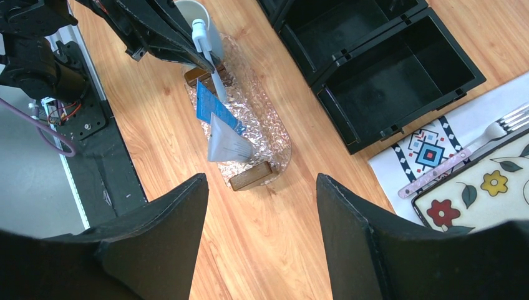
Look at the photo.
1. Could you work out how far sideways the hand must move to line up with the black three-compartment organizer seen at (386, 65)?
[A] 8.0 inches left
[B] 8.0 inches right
[B]
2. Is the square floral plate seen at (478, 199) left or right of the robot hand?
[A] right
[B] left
[A]
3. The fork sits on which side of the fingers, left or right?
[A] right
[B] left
[A]
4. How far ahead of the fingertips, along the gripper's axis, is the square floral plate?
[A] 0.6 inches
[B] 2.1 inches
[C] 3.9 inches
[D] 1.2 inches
[C]
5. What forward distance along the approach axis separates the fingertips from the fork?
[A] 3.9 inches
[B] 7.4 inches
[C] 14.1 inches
[B]
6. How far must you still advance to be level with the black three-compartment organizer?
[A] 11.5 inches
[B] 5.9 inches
[A]
